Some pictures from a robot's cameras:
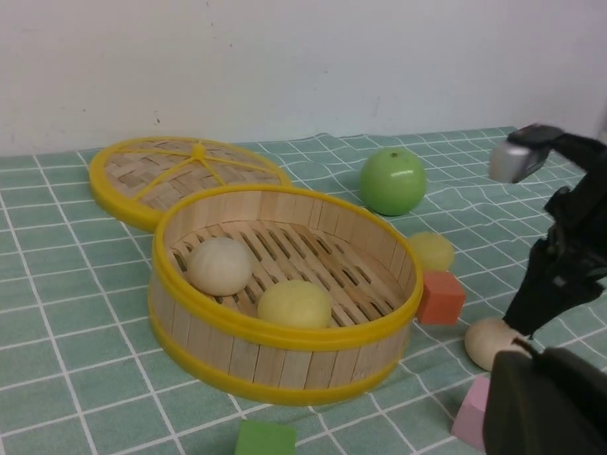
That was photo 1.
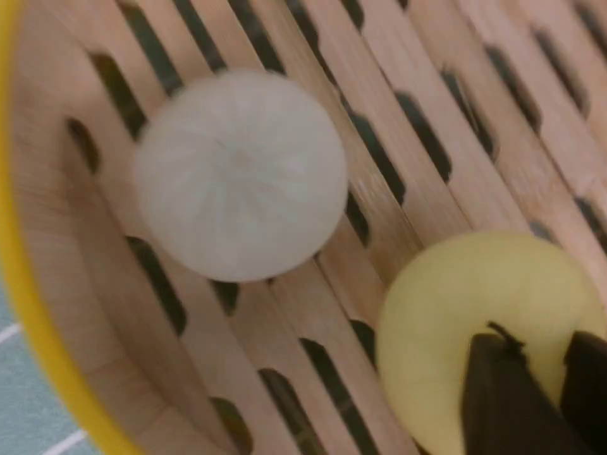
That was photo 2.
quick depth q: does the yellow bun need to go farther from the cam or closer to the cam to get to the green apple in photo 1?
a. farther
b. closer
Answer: a
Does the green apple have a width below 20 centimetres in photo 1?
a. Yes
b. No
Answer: a
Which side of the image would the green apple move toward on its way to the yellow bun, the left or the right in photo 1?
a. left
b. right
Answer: a
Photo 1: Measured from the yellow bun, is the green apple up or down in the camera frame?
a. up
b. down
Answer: a
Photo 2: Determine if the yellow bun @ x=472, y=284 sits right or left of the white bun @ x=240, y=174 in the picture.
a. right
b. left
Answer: a
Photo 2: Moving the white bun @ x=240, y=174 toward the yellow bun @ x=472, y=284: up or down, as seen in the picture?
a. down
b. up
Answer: a
